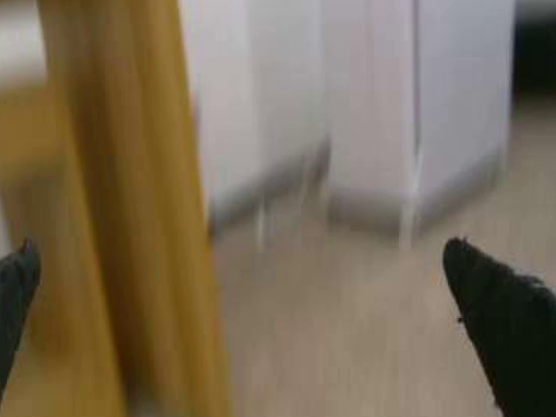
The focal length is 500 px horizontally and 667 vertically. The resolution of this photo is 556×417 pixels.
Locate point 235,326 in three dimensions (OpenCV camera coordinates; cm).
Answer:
(-10.5, 21.2, 116.2)

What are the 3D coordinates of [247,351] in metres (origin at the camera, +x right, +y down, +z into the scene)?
(-0.070, 0.236, 1.071)

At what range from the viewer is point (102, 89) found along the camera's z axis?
76.5 centimetres

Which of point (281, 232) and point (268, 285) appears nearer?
point (268, 285)

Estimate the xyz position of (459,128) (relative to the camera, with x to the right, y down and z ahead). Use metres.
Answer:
(0.473, -0.154, 1.414)

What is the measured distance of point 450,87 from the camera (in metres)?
1.35

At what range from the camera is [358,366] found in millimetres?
979

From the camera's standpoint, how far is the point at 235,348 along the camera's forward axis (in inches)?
42.62

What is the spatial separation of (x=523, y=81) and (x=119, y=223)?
7.439 ft

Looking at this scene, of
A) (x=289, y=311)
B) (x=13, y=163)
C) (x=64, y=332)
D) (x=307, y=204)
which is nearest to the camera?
(x=13, y=163)

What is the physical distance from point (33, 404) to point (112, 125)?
396mm

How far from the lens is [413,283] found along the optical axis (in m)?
1.24

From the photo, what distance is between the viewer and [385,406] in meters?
0.87

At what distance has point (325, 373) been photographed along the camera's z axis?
96.9 cm

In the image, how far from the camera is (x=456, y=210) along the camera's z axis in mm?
1600

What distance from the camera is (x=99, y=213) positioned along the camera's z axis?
2.858 feet

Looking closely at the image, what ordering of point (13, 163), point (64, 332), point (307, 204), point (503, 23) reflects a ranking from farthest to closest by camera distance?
point (307, 204) > point (503, 23) > point (64, 332) > point (13, 163)

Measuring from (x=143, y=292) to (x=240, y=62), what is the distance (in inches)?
37.64

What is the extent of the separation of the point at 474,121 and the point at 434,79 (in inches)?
9.16

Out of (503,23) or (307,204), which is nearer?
(503,23)

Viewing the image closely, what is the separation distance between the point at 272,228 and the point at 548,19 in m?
1.47

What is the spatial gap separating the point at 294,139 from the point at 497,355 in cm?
178.8
